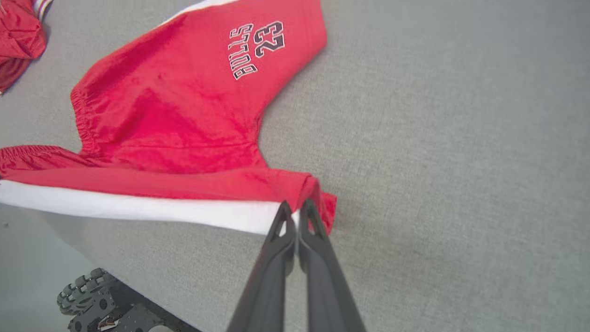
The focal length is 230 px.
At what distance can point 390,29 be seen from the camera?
0.827ft

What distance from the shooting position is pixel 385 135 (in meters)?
0.21

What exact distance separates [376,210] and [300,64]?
0.16 metres

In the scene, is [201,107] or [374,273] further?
[201,107]

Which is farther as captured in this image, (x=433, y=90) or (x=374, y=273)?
(x=433, y=90)

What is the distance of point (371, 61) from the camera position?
24.2 centimetres

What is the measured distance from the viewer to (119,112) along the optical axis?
244 mm

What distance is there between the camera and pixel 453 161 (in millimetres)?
193

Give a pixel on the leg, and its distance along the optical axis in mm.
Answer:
(181, 105), 241 mm

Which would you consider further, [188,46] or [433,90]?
[188,46]

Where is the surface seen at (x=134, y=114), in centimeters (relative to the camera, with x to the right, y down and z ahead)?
(-17.2, -5.5, 24.7)

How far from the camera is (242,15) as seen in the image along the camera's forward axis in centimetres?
25.5

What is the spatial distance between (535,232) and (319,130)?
19.2cm

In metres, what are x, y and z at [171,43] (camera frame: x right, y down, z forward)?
(-0.138, -0.136, 0.264)

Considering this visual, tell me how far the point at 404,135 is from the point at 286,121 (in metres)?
0.11

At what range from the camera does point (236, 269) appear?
0.21m

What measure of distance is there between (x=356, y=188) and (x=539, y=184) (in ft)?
0.46

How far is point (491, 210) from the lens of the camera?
176mm
